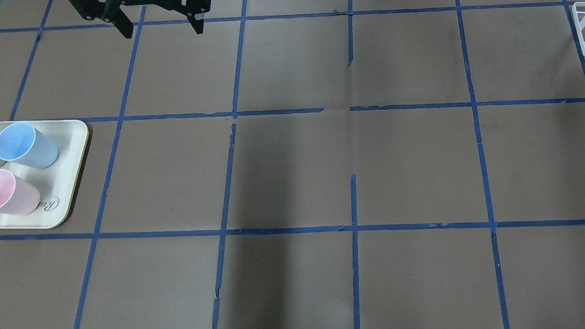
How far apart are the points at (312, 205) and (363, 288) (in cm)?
17.1
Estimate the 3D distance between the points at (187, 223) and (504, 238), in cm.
57.6
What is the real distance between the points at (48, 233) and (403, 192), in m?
0.665
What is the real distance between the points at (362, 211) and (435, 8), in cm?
48.7
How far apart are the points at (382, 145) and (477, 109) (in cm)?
20.7
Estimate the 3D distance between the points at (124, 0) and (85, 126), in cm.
52.5
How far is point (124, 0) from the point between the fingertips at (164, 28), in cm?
7.4
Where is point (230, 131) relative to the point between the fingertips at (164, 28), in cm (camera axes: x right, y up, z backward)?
0.2, -14.3, -31.9
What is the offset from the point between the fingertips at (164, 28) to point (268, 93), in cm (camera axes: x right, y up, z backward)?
7.2, -6.5, -35.3
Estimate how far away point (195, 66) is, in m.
0.948
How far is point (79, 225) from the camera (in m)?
0.817
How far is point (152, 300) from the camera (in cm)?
75.1
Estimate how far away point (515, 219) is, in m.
0.775
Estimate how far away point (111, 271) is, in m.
0.775
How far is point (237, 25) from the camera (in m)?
0.987
